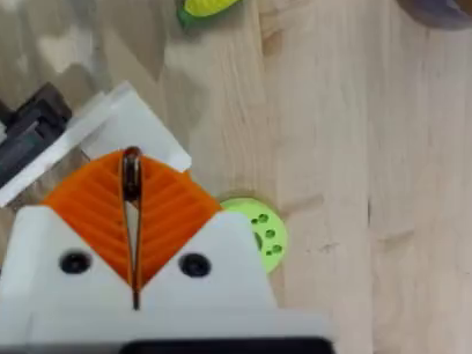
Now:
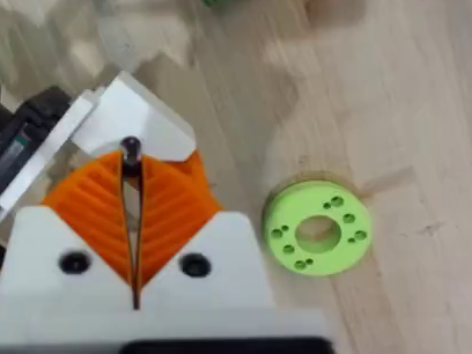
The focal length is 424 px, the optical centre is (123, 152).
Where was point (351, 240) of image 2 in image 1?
[268, 252]
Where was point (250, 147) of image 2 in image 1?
[195, 162]
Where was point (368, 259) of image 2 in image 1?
[279, 270]
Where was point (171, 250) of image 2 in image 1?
moved
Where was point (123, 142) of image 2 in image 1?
[126, 151]
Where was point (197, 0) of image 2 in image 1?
[169, 14]
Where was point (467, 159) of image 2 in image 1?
[364, 191]
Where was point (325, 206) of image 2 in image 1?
[253, 221]
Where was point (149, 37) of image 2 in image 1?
[120, 45]
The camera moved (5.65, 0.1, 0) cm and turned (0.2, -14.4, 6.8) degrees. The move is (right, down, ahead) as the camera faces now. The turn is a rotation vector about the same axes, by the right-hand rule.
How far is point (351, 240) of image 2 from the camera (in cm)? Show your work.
In image 1: (268, 252)
Lens distortion: small
Corrected for the turn = (268, 252) rotated by (-0.2, 14.4, -6.8) degrees = (415, 240)
Shift in x = 415 - 351 = 64 px
Pixels from centre = 415 - 123 = 292 px
Depth = (focal length * move right - pixels from centre * move ahead) / shift = (424 * 5.65 - 292 * 0) / 64 = (2395.6 - 0) / 64 = 2395.6 / 64 = 37.4 cm
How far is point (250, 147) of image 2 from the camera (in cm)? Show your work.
In image 1: (195, 162)
Lens distortion: small
Corrected for the turn = (195, 162) rotated by (-0.2, 14.4, -6.8) degrees = (313, 148)
Shift in x = 313 - 250 = 63 px
Pixels from centre = 313 - 123 = 190 px
Depth = (focal length * move right - pixels from centre * move ahead) / shift = (424 * 5.65 - 190 * 0) / 63 = (2395.6 - 0) / 63 = 2395.6 / 63 = 38.0 cm
